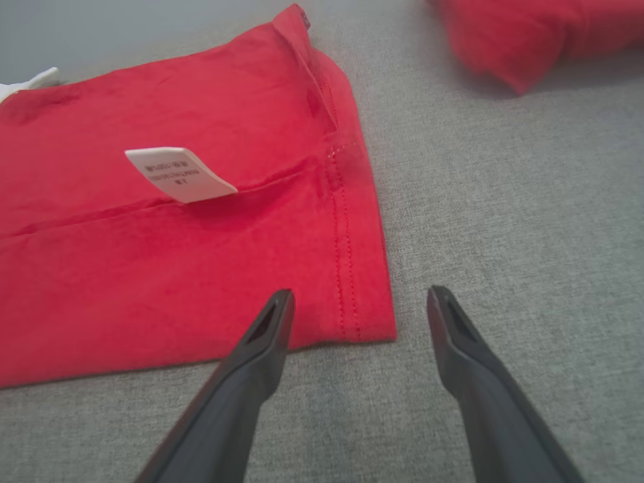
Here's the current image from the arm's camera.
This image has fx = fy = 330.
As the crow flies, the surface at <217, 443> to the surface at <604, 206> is 6.1 inches.
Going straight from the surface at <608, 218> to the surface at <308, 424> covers 5.4 inches.
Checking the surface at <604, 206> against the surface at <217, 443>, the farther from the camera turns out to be the surface at <604, 206>.
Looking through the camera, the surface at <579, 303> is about 4.1 inches away.
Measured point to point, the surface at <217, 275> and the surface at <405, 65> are 6.6 inches apart.
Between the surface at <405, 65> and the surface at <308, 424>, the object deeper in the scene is the surface at <405, 65>.
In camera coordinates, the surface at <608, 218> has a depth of 4.6 inches.
